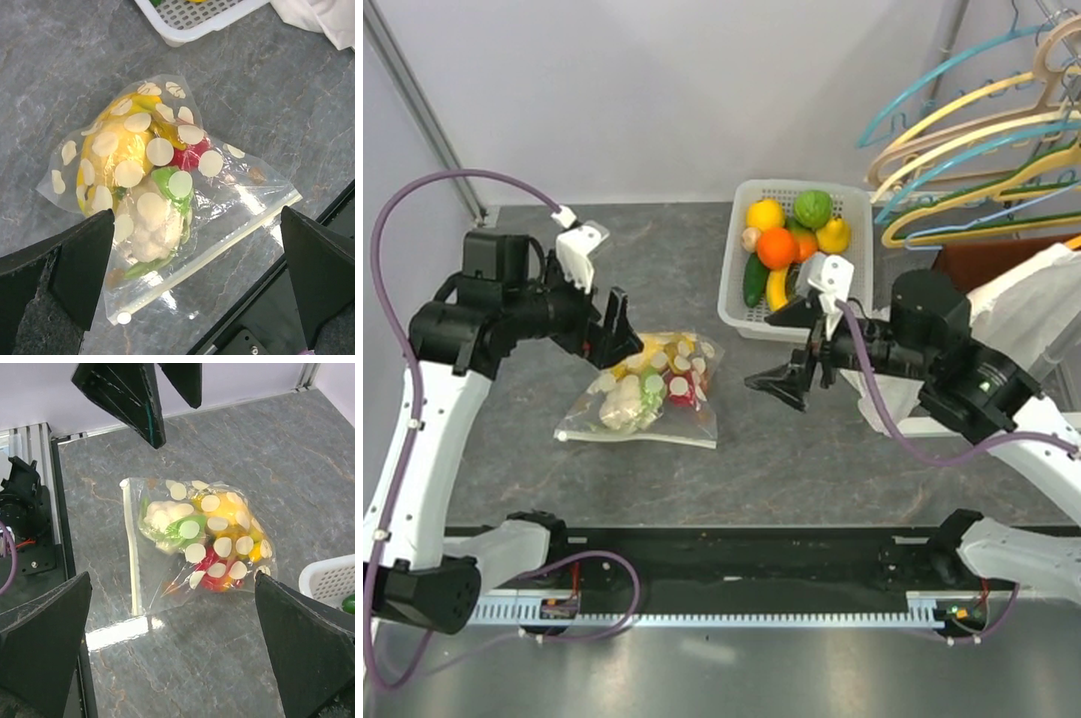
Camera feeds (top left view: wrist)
- how far r the fingers from the zipper seen at (210, 255)
Measure in cm. A rough figure will do.
- ~20cm
